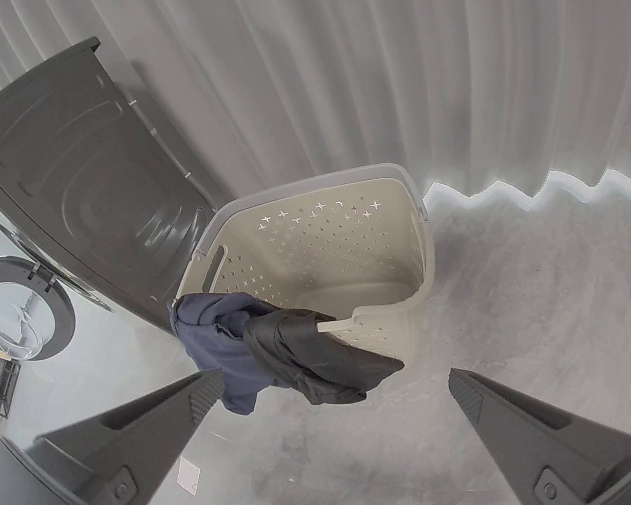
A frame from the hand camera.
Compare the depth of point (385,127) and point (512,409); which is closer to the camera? point (512,409)
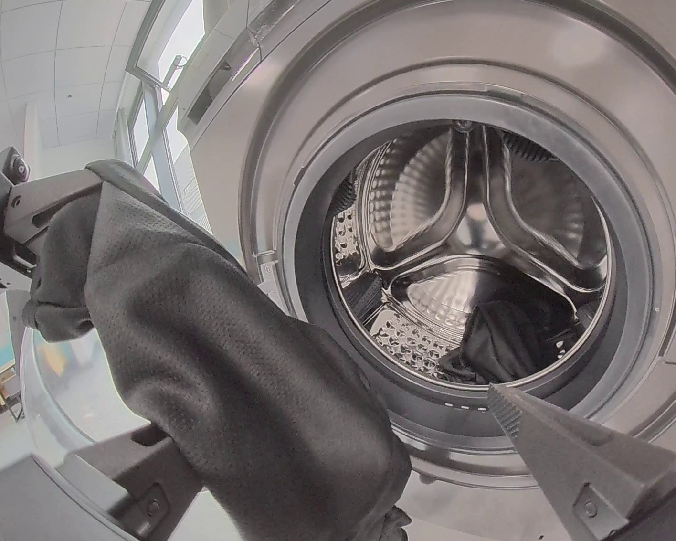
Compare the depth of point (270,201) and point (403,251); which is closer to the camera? point (270,201)
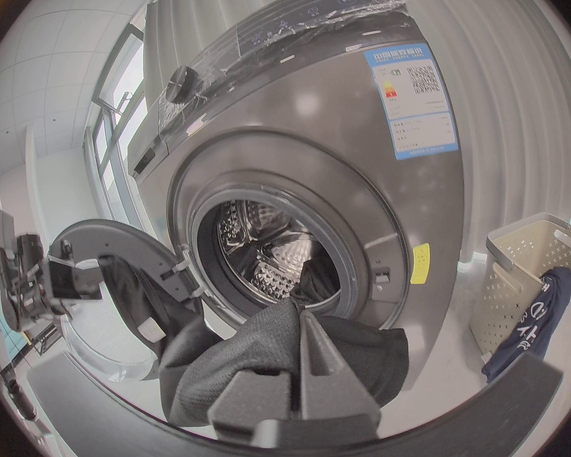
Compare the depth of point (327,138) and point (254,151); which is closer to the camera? point (327,138)
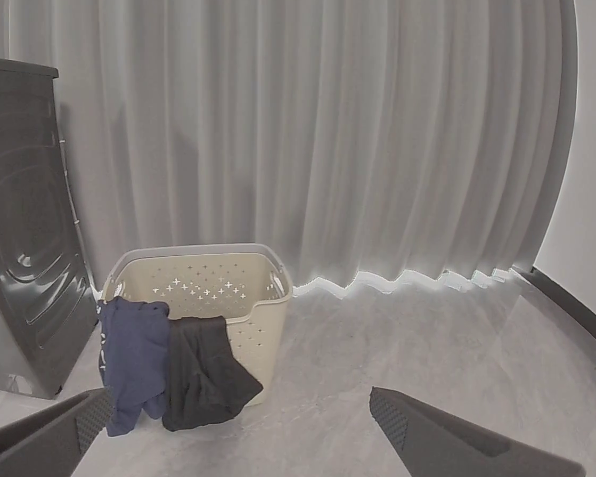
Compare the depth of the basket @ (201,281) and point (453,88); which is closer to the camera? the basket @ (201,281)
